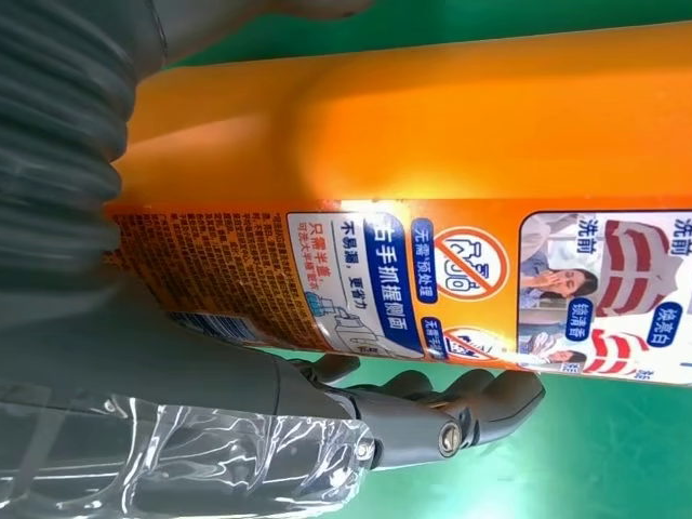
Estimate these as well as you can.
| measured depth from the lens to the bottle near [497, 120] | 9.3 centimetres. |
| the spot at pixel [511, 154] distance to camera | 9.2 centimetres. |
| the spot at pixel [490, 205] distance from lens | 9.3 centimetres. |
